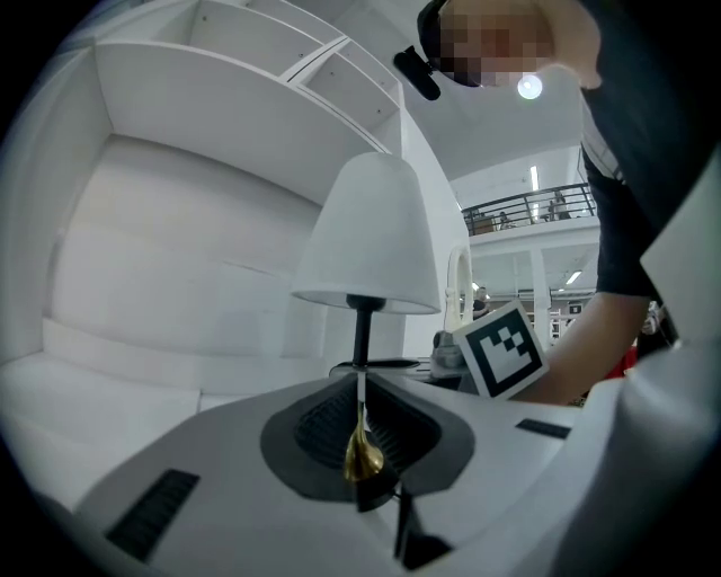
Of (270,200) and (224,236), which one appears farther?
(270,200)

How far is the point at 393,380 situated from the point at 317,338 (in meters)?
0.365

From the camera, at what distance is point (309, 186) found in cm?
37.5

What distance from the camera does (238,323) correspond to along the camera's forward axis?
0.990 feet

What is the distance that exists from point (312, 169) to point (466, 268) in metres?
1.521

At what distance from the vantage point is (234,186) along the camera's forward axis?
11.82 inches

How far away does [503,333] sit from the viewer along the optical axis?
3.99 inches

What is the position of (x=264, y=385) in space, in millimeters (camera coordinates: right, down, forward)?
(-214, 217, 310)

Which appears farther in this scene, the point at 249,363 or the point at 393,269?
the point at 249,363

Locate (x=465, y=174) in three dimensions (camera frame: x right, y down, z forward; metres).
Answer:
(2.770, -3.017, 3.573)

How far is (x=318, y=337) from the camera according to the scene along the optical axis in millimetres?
427

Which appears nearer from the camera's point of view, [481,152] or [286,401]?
[286,401]

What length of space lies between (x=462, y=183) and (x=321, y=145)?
17.606 ft

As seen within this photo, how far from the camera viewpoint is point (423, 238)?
0.452ft

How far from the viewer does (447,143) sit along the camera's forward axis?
3.504 metres

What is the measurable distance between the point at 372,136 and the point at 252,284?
384 mm

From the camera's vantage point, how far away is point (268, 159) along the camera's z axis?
0.929 feet

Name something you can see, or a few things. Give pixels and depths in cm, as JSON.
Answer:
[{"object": "lamp", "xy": [366, 242], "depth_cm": 12.1}]
